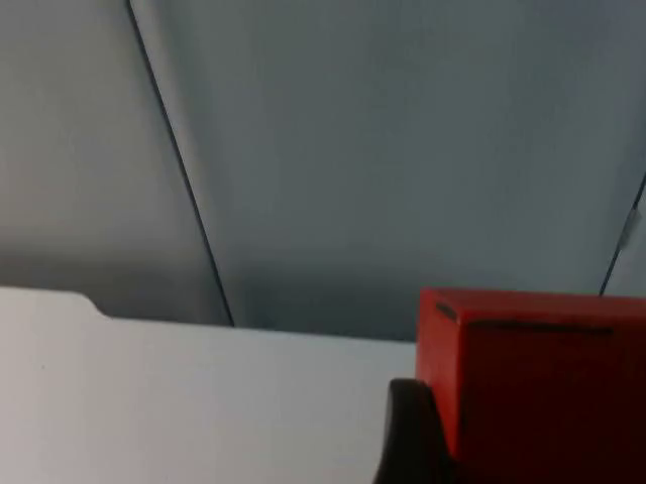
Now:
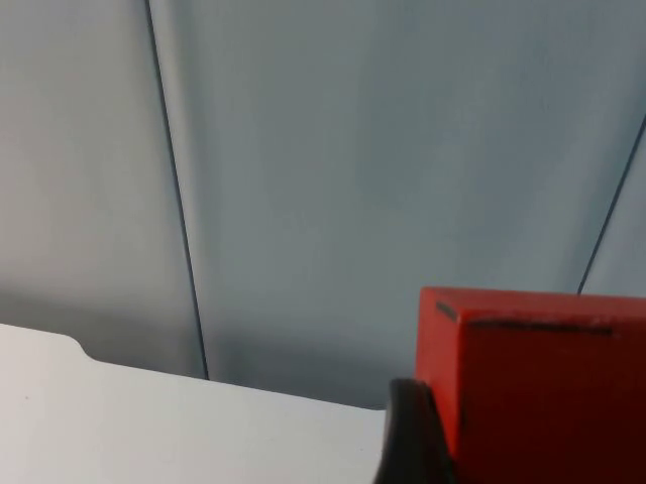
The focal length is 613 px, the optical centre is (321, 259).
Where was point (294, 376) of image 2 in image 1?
[322, 314]
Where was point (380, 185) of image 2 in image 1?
[399, 88]
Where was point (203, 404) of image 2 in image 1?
[226, 354]
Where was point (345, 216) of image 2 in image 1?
[362, 130]
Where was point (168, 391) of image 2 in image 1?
[187, 343]
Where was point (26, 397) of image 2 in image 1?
[38, 363]
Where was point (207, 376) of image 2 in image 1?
[229, 321]
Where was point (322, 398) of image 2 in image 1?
[354, 334]
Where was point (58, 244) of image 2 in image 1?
[47, 195]
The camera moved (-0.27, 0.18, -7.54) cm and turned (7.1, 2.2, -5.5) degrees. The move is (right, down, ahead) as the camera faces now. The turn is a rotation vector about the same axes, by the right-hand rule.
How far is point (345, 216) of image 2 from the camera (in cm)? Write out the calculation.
Same point in image 1: (362, 130)
Lens distortion: small
With the camera's turn undone = (362, 130) rotated by (-7.1, -2.2, 5.5) degrees = (346, 211)
Parallax in y = 211 - 216 = -5 px, too small to triangulate
Estimated depth ~ 61.0 cm
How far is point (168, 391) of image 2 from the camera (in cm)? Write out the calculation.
Same point in image 1: (187, 343)
Lens distortion: small
With the camera's turn undone = (187, 343) rotated by (-7.1, -2.2, 5.5) degrees = (147, 408)
Parallax in x = 147 - 168 = -21 px
Pixels from centre = 147 - 321 = -174 px
Depth = (focal length * move right - pixels from centre * move ahead) / parallax = (613 * (-0.27) - (-174) * (-7.54)) / (-21) = (-165.51 - 1311.96) / (-21) = -1477.47 / (-21) = 70.4 cm
